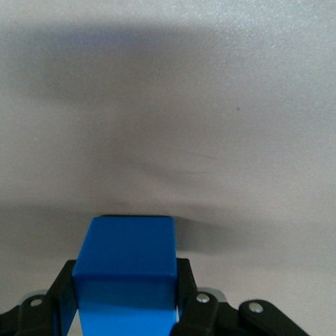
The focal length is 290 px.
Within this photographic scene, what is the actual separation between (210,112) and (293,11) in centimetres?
5.6

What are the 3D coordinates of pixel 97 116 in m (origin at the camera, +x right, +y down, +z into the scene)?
(-0.038, -0.027, 0.150)

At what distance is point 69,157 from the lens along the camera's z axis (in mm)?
160

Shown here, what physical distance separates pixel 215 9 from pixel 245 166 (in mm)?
79

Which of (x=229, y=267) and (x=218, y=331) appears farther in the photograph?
(x=229, y=267)

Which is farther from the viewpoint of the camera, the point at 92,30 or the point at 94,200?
the point at 94,200

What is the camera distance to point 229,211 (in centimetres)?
17.3

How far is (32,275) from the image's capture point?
197 millimetres

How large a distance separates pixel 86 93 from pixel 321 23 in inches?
4.49

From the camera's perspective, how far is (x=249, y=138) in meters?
0.154

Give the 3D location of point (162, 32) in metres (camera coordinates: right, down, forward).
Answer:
(-0.003, -0.063, 0.134)

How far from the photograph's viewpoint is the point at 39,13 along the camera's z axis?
0.130 m

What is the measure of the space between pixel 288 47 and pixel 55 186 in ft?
0.472

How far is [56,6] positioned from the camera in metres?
0.129

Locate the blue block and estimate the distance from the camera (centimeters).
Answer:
[125, 255], 14.2 centimeters

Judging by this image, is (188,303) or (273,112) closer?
(188,303)

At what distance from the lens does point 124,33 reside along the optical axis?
0.439 feet

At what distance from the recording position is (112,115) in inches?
5.90
